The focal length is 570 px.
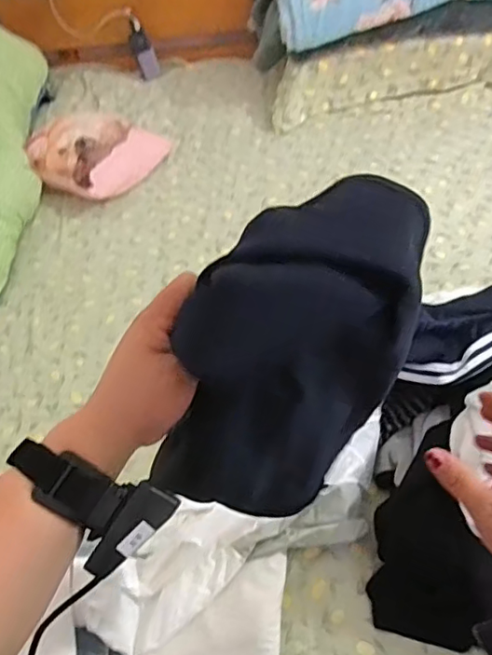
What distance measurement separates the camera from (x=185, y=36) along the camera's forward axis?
5.873 feet

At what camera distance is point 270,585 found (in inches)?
29.37

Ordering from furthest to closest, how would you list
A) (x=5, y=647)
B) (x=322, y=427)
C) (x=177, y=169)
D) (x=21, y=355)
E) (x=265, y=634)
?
1. (x=177, y=169)
2. (x=21, y=355)
3. (x=265, y=634)
4. (x=322, y=427)
5. (x=5, y=647)

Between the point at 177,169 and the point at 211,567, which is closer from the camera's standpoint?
the point at 211,567

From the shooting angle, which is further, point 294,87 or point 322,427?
point 294,87

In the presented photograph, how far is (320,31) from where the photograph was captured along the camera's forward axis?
142.2cm

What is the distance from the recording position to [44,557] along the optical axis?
0.336m

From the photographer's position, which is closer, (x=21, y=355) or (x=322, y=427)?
(x=322, y=427)

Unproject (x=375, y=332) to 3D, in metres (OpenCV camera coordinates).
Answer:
(0.087, 0.004, 0.385)

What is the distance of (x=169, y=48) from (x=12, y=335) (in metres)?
1.060

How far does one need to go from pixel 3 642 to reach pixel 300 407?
238 mm

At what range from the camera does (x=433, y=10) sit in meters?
1.372

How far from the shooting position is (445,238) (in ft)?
3.986

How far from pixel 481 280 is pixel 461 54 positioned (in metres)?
0.642

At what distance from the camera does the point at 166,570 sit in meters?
0.781

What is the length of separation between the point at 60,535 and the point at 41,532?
1.4cm

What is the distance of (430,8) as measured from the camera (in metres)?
1.365

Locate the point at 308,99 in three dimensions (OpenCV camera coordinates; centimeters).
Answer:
(16.1, -55.9, 152.8)

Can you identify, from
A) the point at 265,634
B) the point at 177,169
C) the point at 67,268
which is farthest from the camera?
the point at 177,169

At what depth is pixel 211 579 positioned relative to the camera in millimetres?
761

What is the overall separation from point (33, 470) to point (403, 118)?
1389mm

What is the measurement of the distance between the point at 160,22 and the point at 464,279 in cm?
116.6

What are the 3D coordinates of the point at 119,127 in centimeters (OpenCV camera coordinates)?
(-29.7, -46.6, 147.8)
